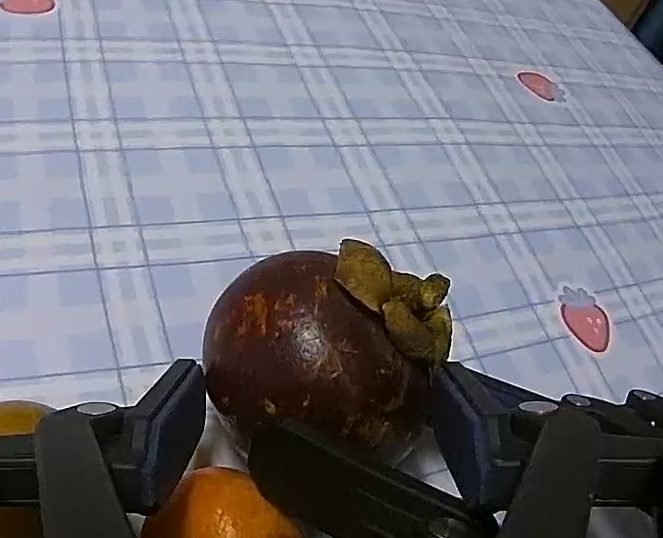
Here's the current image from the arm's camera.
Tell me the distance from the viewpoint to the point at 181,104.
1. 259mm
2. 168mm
1. 259mm

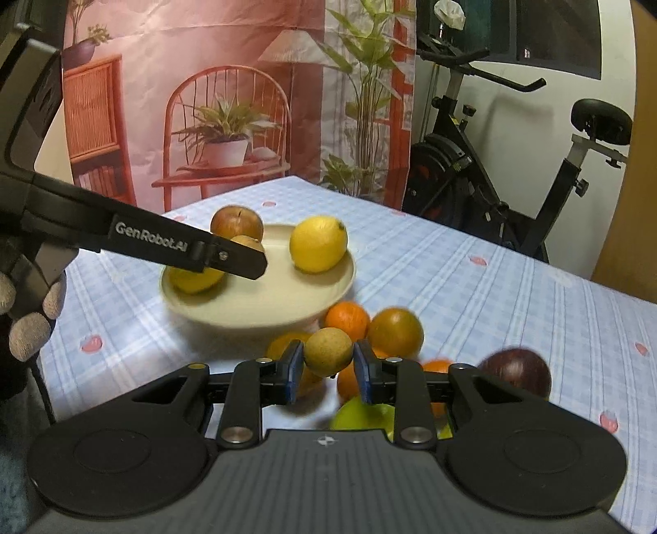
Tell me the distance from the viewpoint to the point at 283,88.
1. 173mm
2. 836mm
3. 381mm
2. 836mm

